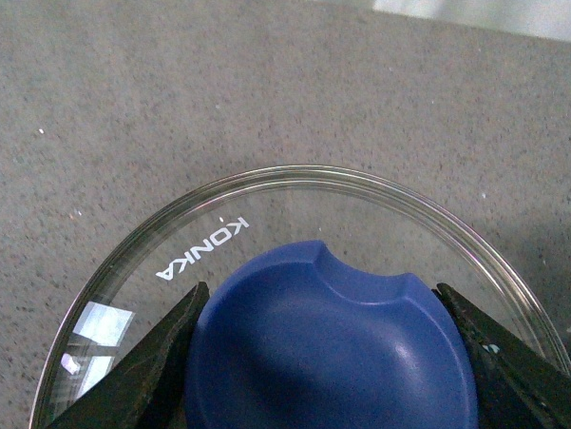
Of the spot at pixel (352, 361) and the spot at pixel (183, 158), the lower depth value goes to the spot at pixel (352, 361).
From where the picture was taken, the spot at pixel (147, 427) is about 65mm away.
The spot at pixel (364, 359) is at a depth of 85mm.
As far as I can tell, the spot at pixel (514, 419) is 69mm from the camera.
